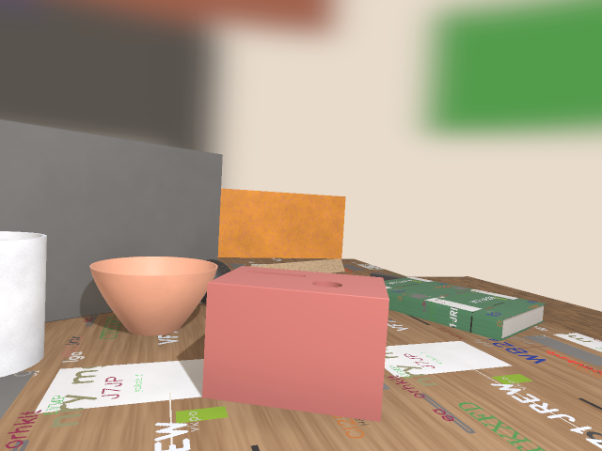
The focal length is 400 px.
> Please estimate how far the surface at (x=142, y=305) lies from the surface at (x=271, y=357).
16 cm
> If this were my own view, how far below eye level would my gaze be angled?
3 degrees
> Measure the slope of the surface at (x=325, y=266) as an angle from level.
63 degrees
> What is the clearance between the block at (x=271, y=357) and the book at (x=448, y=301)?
18 cm
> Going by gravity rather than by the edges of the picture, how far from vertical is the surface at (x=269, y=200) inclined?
0 degrees
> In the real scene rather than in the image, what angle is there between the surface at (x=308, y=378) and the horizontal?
90 degrees
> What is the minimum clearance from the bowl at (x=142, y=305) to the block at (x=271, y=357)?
5 cm
